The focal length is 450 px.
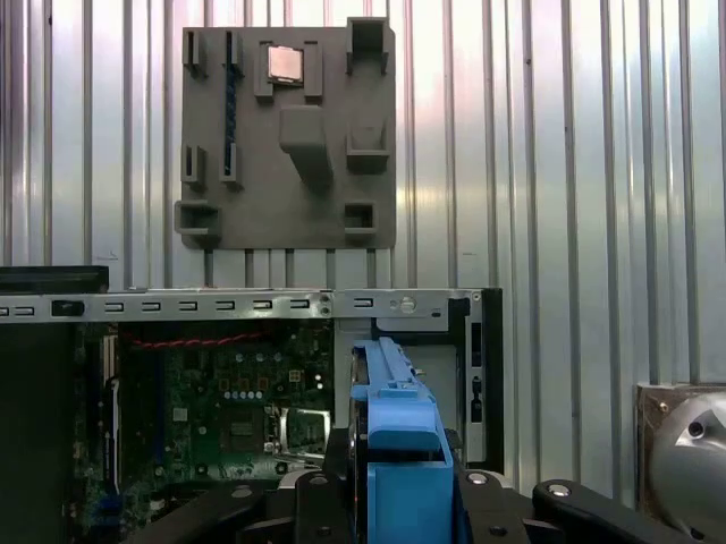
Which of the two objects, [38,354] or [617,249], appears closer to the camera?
[38,354]

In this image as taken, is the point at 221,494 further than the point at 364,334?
No

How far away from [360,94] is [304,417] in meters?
0.312

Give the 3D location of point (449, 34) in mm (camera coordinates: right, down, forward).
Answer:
(90, -245, 450)

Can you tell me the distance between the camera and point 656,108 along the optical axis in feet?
1.472

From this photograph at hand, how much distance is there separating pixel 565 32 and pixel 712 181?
21.2 centimetres

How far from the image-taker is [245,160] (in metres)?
0.434

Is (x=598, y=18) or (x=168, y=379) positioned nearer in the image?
(x=168, y=379)

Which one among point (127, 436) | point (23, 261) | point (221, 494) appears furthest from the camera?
point (23, 261)

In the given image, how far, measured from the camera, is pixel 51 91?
0.444 metres

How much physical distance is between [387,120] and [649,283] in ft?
1.003

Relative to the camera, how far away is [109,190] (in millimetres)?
442

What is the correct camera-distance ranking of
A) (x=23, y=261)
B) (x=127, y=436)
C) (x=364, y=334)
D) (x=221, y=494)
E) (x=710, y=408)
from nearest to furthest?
(x=221, y=494)
(x=364, y=334)
(x=127, y=436)
(x=710, y=408)
(x=23, y=261)

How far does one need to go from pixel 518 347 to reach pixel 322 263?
20.9 cm

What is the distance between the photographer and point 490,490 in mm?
109

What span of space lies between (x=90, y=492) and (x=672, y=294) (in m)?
0.592

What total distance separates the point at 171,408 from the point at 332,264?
203 mm

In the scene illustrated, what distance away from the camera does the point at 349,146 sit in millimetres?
404

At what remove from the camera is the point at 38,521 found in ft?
1.197

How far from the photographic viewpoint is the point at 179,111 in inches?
17.49

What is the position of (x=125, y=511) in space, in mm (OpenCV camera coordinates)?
(-219, 219, 414)

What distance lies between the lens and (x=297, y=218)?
43.5 centimetres

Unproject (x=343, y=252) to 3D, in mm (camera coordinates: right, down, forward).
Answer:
(-17, -24, 442)
